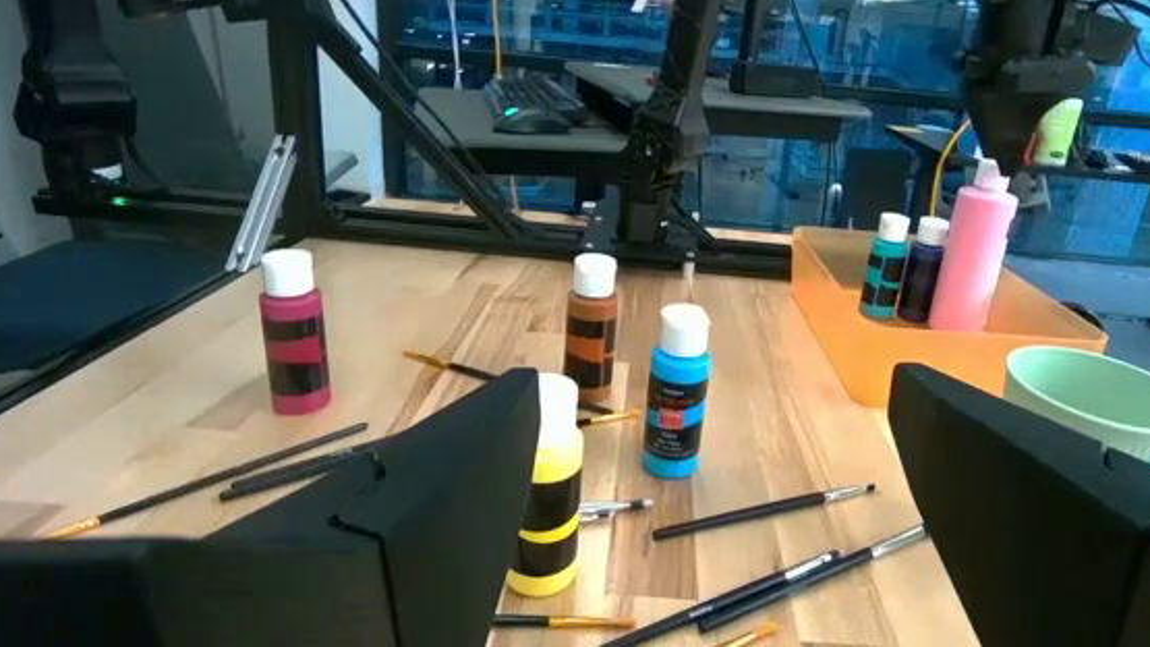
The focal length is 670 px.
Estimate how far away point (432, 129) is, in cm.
74.8
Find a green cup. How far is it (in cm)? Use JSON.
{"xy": [1076, 386], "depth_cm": 35.1}
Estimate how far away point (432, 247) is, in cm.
73.0
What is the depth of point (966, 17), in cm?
341.9
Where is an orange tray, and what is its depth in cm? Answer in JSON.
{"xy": [869, 345], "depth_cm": 47.1}
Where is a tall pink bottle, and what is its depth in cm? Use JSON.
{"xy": [985, 204], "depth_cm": 57.3}
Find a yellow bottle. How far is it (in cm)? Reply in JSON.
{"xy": [541, 573], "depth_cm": 29.8}
